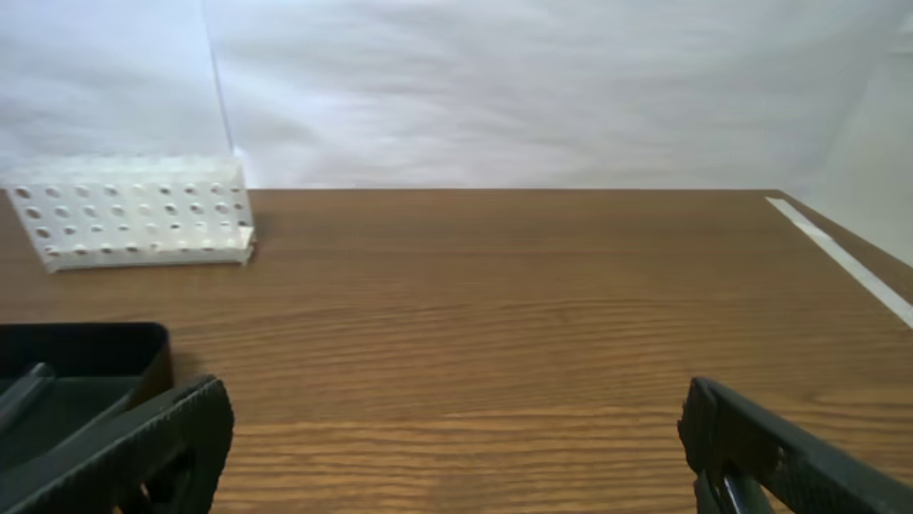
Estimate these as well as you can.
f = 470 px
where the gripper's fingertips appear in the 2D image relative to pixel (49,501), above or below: Above.
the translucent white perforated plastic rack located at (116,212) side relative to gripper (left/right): Left.
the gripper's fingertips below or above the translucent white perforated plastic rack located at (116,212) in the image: Below.
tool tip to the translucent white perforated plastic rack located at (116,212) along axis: 0.28 m.
